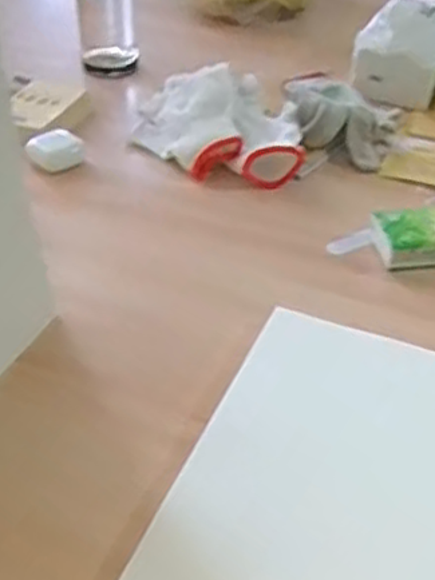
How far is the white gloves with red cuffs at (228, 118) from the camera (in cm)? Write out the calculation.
Edge pixels: (130, 132), (301, 132)
Actual size ≈ 17.1 cm
Size in the image = 301 - 130 = 171 px
Focal length ≈ 810 px
Distance = focal length · actual size / size in the image = 810 · 17.1 / 171 = 81.0 cm
